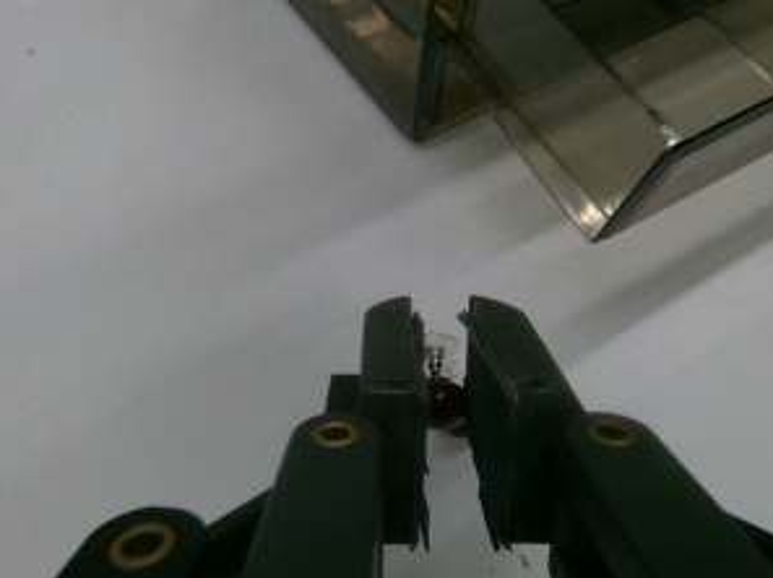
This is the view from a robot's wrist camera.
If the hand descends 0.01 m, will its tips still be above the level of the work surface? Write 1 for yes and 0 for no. 1.
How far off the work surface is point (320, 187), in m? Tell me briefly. Its height is 0.000 m.
